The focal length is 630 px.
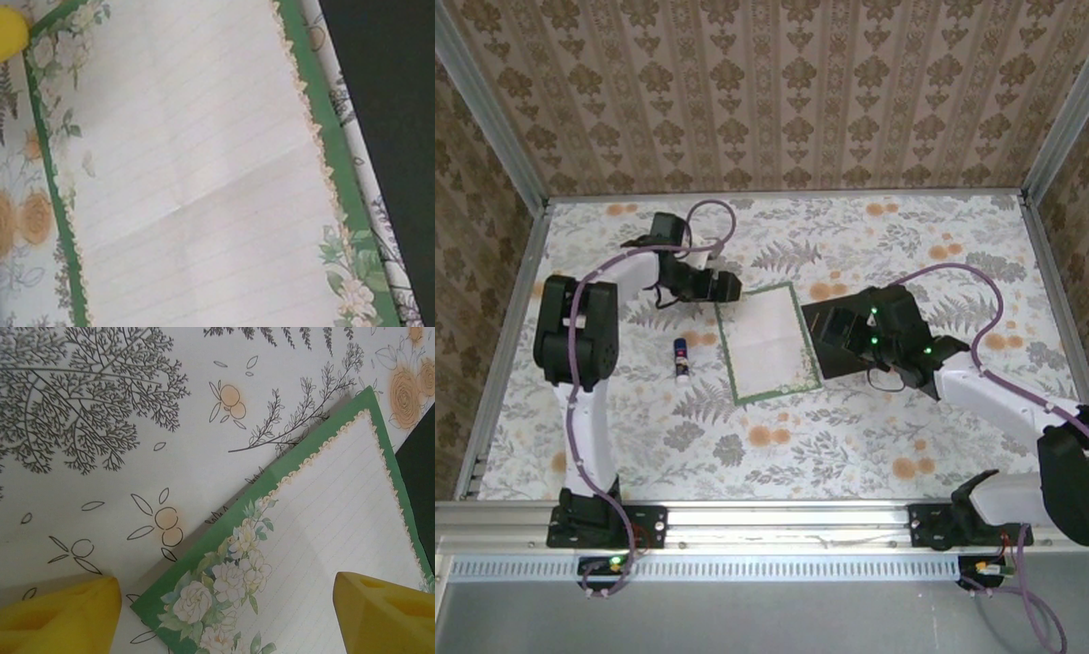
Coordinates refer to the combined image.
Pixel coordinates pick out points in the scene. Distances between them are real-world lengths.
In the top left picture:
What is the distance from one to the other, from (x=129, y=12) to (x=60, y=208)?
10.4 centimetres

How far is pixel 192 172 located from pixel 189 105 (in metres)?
0.03

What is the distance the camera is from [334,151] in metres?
0.21

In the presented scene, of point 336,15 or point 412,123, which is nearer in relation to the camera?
point 412,123

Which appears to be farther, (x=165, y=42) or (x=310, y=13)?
(x=165, y=42)

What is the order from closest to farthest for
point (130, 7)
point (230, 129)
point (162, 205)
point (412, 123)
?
point (412, 123), point (230, 129), point (162, 205), point (130, 7)

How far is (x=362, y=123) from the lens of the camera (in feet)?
0.68

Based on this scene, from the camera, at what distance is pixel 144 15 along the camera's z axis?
0.29 m

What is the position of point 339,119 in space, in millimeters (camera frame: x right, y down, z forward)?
(42, -15, 214)

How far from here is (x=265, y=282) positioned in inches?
9.14

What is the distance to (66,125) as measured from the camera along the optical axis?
33.0cm

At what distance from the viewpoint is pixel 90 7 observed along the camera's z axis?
1.058 feet

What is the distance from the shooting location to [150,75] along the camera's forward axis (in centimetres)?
28.6

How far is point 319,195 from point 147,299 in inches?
3.96

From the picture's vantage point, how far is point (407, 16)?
19.8cm

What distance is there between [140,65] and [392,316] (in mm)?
162

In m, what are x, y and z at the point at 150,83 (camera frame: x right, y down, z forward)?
(-0.029, -0.036, 0.286)
